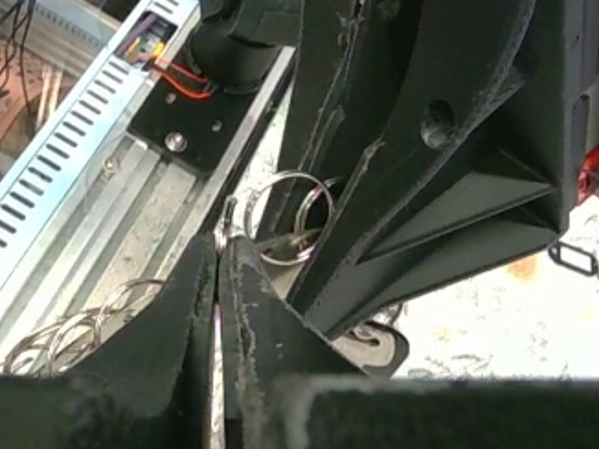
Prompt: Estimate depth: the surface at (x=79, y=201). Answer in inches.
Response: Looks like 18.4 inches.

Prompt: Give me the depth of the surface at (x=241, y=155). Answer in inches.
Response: Around 21.1 inches.

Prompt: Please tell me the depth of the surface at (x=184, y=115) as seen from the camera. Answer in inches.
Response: Looks like 20.6 inches.

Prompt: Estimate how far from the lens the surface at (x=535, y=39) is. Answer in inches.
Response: About 5.2 inches.

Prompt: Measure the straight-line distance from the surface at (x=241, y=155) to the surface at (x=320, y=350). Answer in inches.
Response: Straight line: 17.9 inches.

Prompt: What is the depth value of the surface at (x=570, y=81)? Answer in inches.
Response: Approximately 5.4 inches.

